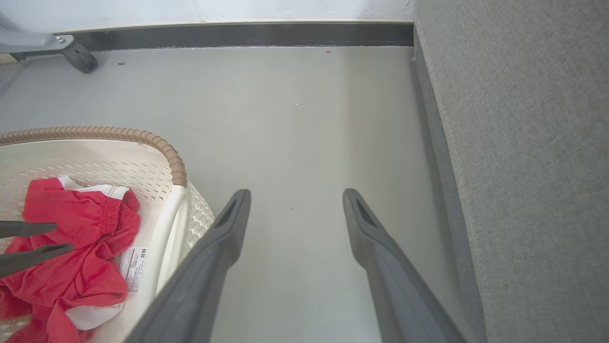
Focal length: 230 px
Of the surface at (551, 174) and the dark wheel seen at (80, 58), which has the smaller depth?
The surface at (551, 174)
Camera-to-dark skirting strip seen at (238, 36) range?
47.5 cm
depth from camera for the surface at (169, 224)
17.9 cm
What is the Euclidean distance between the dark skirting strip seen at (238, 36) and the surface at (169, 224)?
45.5 cm
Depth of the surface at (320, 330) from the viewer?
27.8 cm
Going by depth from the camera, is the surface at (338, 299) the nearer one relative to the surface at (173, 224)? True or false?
False
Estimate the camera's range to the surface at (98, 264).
28.7 cm
